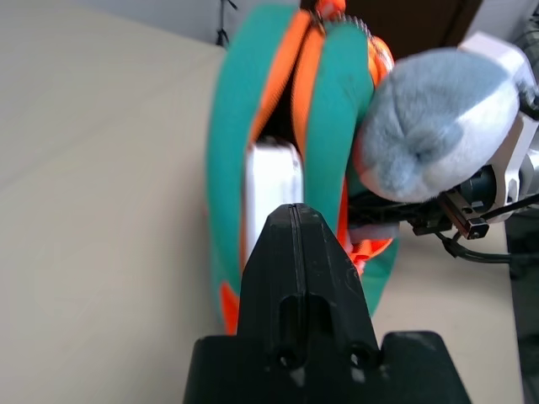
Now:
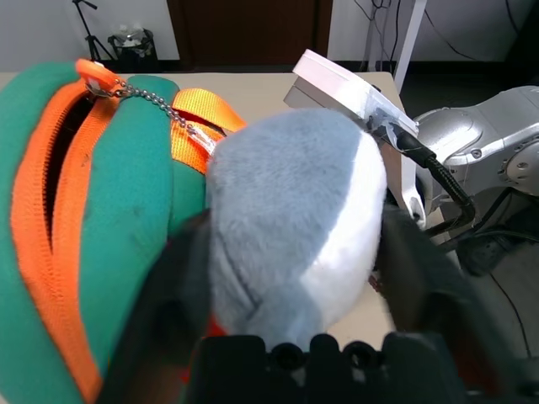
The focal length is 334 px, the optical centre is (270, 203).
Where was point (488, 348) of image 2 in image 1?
on the gripper
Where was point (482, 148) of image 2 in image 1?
out of view
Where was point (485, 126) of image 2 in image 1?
out of view
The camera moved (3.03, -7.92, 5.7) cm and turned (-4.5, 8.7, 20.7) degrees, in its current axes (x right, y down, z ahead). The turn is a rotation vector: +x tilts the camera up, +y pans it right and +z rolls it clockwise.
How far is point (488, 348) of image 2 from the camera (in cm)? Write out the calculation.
In image 1: it moves with the camera, so can't triangulate
Estimated depth ≈ 6.1 cm
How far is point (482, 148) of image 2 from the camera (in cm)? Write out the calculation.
In image 1: out of view, so can't triangulate
Estimated depth ≈ 19.8 cm
